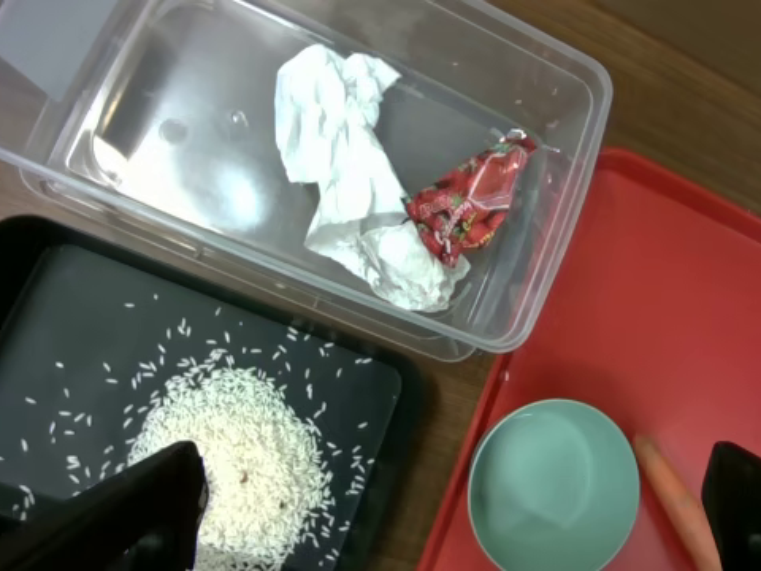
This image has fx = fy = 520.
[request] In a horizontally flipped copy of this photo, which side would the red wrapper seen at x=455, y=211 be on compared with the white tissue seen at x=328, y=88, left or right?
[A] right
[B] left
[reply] B
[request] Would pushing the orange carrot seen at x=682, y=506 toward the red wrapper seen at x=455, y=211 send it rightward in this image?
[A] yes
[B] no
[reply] B
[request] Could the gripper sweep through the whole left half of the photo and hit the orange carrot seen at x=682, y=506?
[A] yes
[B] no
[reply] B
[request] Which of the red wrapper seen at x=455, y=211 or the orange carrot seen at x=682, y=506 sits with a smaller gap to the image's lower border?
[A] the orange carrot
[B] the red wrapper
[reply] A
